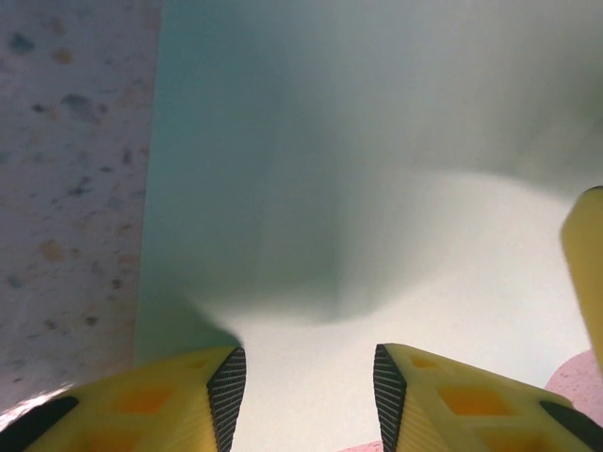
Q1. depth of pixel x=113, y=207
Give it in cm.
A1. approx. 6.4 cm

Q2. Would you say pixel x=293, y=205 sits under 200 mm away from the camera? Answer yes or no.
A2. yes

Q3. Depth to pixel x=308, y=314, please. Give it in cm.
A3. approx. 9.4 cm

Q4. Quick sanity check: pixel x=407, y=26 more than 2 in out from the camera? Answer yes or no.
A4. yes

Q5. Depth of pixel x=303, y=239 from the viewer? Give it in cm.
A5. approx. 8.2 cm

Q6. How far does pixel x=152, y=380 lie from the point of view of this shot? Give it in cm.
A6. approx. 6.9 cm

